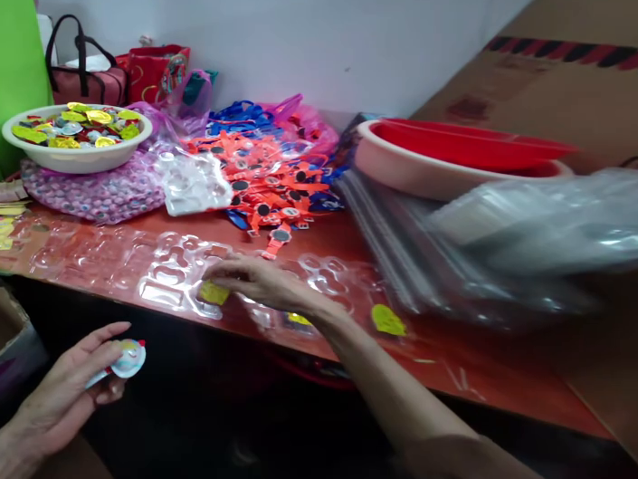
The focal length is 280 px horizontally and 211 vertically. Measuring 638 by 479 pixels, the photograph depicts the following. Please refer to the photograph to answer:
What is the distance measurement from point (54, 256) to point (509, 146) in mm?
768

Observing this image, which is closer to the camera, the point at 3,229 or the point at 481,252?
the point at 3,229

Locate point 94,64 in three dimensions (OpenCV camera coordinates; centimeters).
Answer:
(-43.7, -54.0, 47.1)

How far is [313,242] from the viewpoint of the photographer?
667mm

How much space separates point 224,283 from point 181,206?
0.225 metres

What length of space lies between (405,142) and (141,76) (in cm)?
59.1

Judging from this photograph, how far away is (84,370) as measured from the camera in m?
0.228

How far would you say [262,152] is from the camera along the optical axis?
0.677 metres

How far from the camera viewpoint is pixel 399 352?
0.541 metres

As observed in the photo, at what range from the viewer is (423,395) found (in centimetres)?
37.5

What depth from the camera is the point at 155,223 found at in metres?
0.502

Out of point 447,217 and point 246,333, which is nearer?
point 246,333

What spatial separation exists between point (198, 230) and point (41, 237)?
0.980 feet

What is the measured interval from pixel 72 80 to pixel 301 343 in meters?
0.803

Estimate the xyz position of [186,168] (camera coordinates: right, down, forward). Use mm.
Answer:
(-228, -188, 549)

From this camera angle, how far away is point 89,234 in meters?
0.382

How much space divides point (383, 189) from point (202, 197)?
374 mm

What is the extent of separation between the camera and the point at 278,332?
0.453 m

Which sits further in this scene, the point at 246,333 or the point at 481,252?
the point at 481,252

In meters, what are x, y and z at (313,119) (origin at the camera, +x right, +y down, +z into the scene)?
(0.003, -0.429, 0.873)

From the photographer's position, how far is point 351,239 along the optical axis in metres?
0.728
